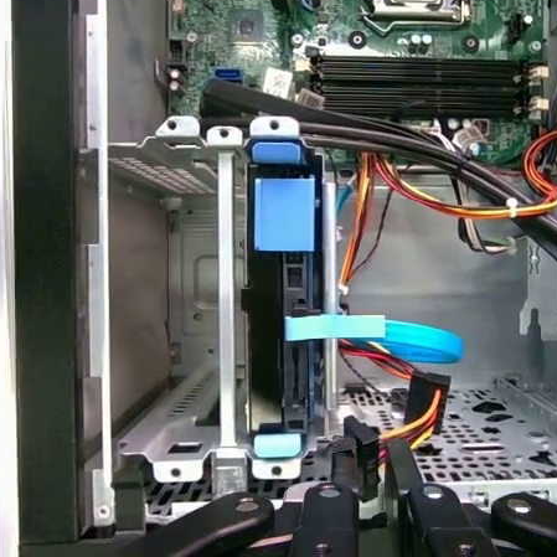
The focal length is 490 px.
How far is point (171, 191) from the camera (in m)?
0.298
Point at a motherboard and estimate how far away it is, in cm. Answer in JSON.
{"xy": [426, 42], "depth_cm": 31.5}
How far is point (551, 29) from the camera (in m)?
0.334
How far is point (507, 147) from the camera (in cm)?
32.6
